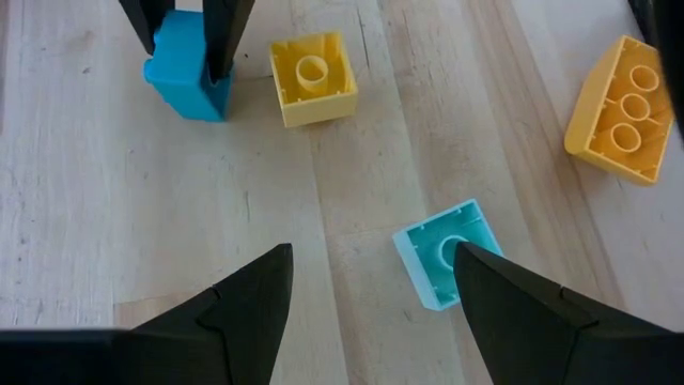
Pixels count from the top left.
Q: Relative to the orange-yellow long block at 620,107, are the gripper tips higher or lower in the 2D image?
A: lower
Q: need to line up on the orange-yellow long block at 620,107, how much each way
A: right 4.2 in, up 1.6 in
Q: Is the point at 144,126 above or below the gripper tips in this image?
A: above
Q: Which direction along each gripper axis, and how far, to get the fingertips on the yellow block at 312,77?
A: left 0.9 in, up 2.1 in, forward 2.3 in
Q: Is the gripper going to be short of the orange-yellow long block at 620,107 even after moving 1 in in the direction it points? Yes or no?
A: yes
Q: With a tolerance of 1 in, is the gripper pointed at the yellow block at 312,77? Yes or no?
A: no
